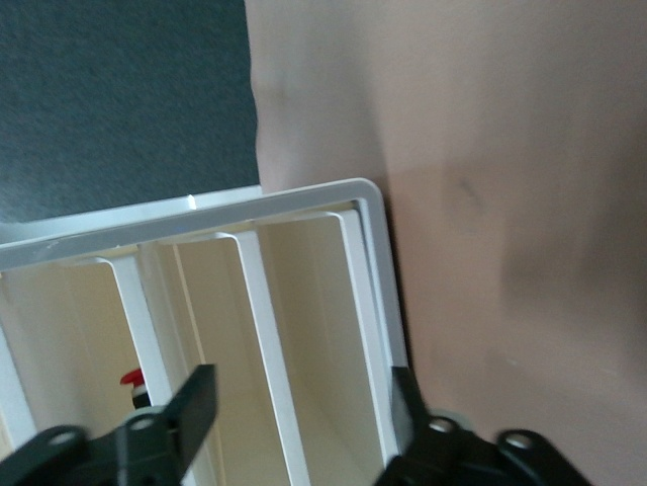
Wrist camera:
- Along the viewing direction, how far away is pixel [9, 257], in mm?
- around 192 millimeters
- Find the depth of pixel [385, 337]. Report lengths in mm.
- around 253 millimeters
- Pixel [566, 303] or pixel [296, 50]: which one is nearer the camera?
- pixel [566, 303]
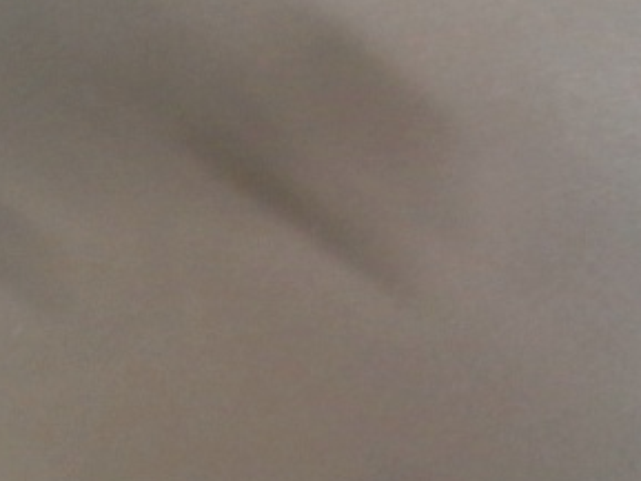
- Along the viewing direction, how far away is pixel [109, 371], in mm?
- around 234 millimeters
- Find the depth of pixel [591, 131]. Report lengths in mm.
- around 199 millimeters
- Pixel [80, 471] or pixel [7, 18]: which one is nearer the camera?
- pixel [7, 18]
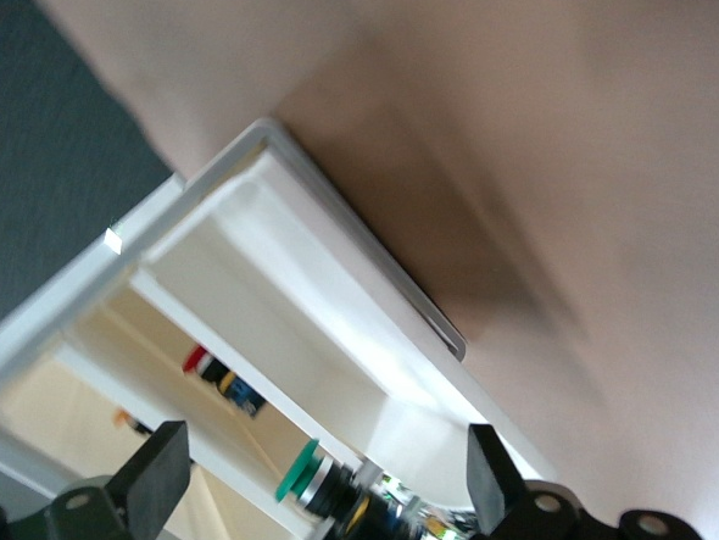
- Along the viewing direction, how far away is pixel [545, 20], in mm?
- around 161 millimeters
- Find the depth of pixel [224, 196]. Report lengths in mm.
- around 278 millimeters
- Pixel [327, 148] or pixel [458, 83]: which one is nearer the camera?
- pixel [458, 83]
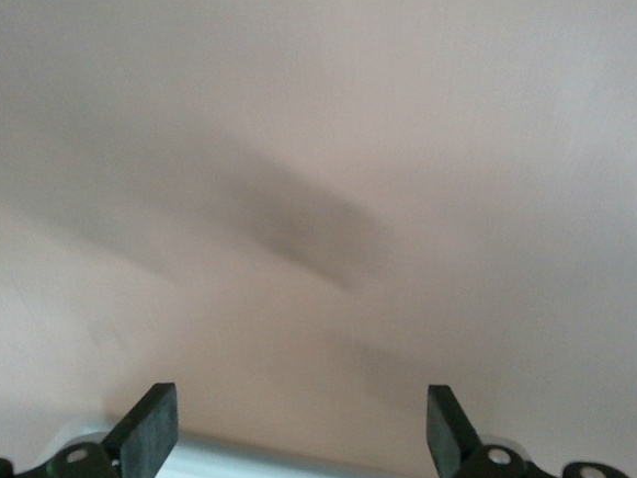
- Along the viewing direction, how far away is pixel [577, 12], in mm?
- around 165 millimeters
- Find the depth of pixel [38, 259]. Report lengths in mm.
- around 244 millimeters
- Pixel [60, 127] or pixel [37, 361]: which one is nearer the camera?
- pixel [60, 127]
